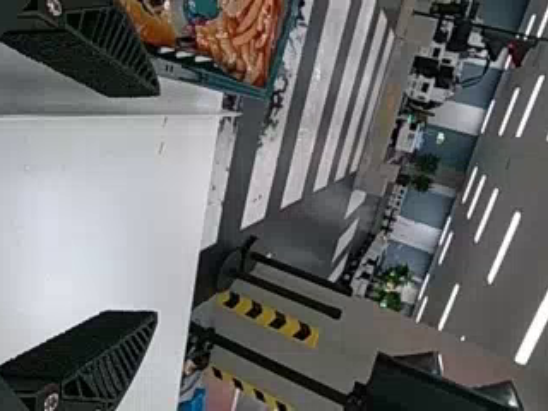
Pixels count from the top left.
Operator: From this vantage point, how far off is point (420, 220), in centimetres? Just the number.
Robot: 1482.7
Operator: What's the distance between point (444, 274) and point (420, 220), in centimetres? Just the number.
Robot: 492.8
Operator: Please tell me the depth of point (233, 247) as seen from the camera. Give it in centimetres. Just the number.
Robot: 276.7
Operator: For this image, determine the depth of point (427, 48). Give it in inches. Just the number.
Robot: 314.1
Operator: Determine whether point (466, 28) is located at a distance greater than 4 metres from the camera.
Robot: Yep
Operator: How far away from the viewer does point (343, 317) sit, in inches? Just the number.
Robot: 112.3
